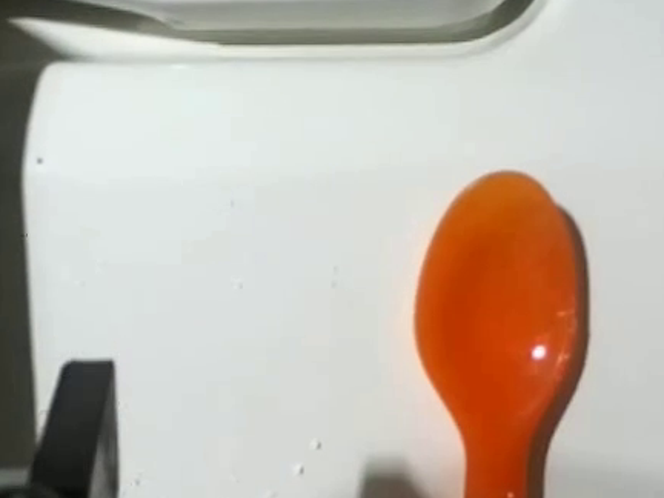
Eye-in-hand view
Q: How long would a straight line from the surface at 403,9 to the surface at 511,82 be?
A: 0.030 m
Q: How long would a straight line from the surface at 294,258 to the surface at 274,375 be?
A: 0.025 m
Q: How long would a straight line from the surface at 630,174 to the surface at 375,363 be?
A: 0.068 m
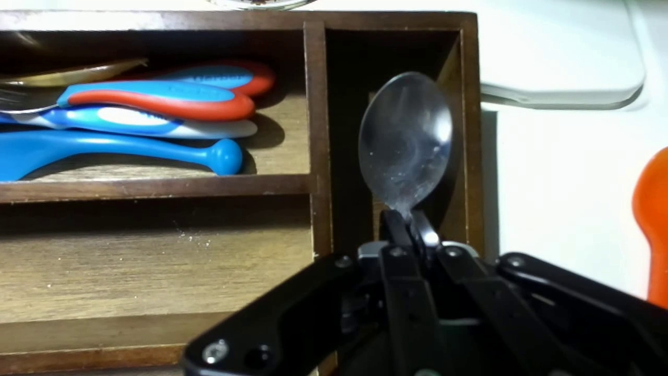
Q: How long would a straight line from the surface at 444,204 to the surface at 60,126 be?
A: 0.194 m
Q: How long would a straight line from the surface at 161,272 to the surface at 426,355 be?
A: 0.170 m
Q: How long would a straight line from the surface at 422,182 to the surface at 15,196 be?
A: 0.171 m
